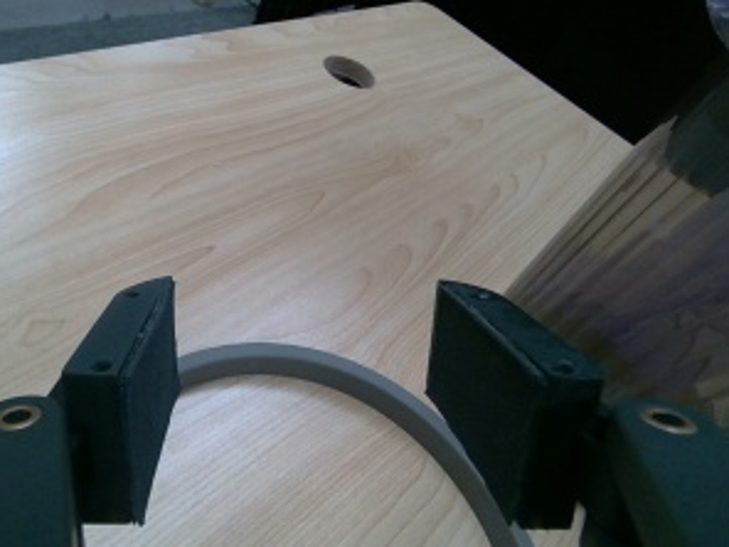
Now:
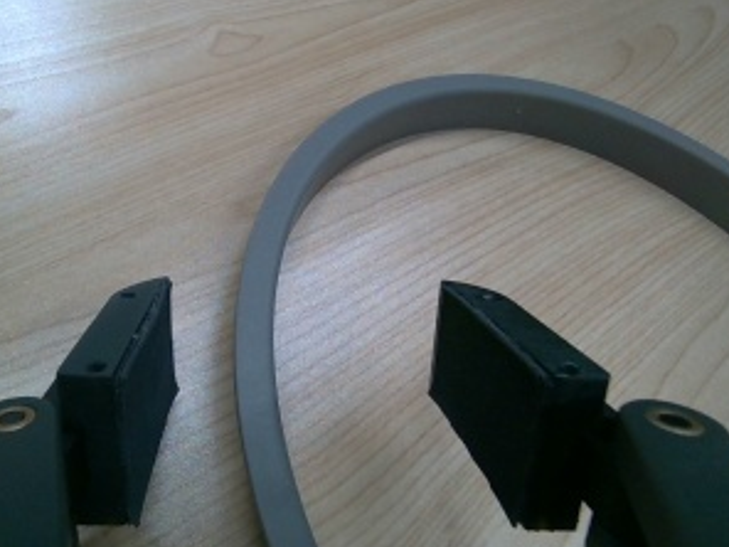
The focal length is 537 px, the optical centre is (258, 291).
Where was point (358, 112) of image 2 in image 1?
hidden
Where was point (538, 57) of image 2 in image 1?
[291, 297]
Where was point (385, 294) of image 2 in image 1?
[128, 540]
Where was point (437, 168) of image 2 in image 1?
[188, 420]
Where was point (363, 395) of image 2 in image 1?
out of view
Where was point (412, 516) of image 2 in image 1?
out of view
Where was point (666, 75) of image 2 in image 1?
[395, 294]
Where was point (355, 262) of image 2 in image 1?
hidden
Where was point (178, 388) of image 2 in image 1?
out of view
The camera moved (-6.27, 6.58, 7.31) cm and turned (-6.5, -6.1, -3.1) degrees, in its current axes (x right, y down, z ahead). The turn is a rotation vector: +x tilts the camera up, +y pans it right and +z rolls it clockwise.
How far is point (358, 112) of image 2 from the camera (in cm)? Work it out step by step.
In image 1: hidden, so can't triangulate
Estimated depth ≈ 14.8 cm
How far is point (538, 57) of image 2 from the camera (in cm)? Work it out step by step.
In image 1: (291, 297)
Lens distortion: small
With the camera's turn undone = (291, 297) rotated by (6.5, 6.1, 3.1) degrees = (351, 239)
Parallax in x = 351 - 538 = -187 px
Pixels from centre = 351 - 258 = 93 px
Depth = (focal length * move right - pixels from centre * move ahead) / parallax = (537 * (-6.27) - 93 * 7.31) / (-187) = (-3366.99 - 679.83) / (-187) = -4046.82 / (-187) = 21.6 cm
